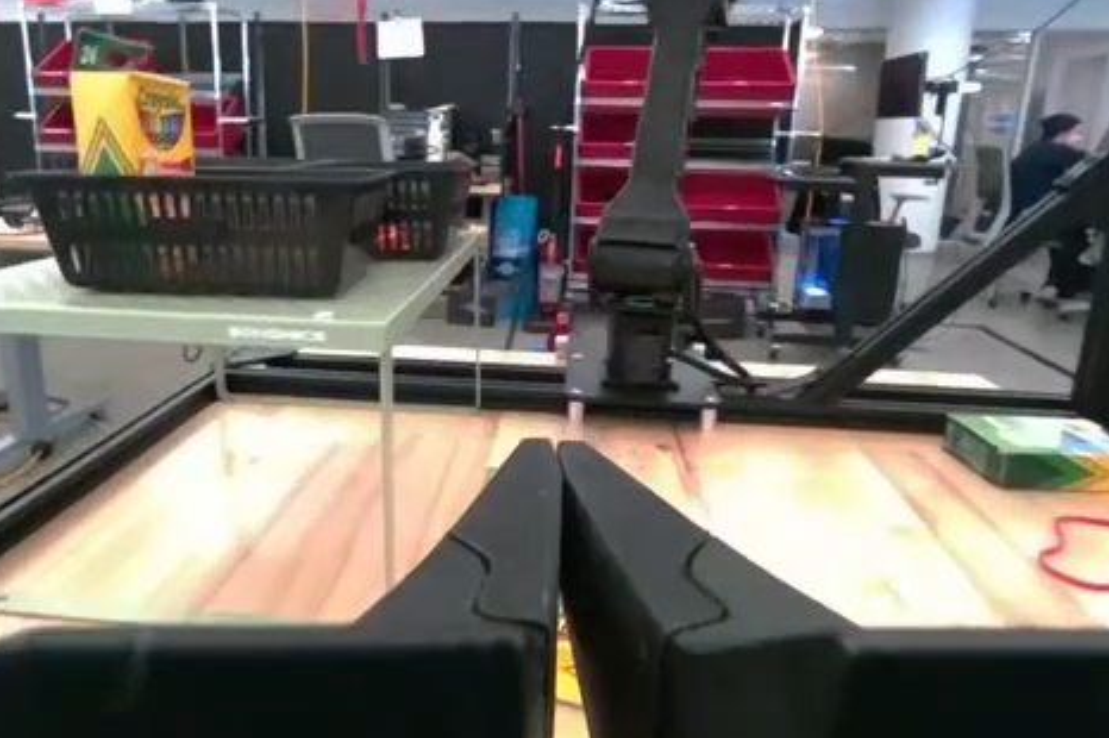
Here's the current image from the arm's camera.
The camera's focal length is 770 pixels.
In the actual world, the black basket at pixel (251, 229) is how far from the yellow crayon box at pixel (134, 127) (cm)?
approx. 7.6 centimeters
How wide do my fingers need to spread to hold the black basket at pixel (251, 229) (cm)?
approx. 5.4 centimeters
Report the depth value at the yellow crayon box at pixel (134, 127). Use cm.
approx. 34.9 centimeters
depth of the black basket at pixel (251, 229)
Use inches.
approx. 13.3 inches
